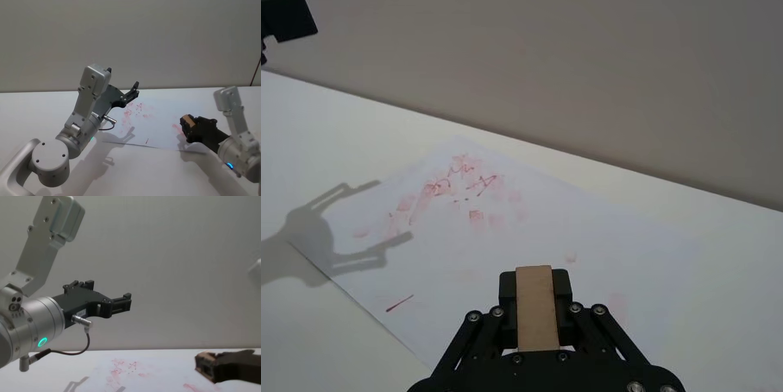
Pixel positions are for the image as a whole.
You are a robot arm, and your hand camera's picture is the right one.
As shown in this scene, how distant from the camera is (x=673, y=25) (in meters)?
0.273

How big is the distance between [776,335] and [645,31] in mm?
258

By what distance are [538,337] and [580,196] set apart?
22.2cm

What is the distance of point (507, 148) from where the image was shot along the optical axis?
0.403 meters

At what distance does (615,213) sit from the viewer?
13.00 inches

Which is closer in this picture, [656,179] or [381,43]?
[656,179]

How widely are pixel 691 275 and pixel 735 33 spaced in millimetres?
195

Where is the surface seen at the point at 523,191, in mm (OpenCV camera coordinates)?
(2, -5, 352)

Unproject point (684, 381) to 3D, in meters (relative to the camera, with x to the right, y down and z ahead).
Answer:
(0.106, 0.122, 0.220)

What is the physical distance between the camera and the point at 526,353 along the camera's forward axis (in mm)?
112

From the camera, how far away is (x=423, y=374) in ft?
0.732

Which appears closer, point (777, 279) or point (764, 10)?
point (764, 10)

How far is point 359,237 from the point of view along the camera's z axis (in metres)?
0.305

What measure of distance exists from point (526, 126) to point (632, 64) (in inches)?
5.69

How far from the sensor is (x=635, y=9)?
277mm

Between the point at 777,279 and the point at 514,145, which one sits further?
the point at 514,145

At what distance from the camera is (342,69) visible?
19.00 inches

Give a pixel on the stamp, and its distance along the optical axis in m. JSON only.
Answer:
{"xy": [535, 304], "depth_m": 0.150}
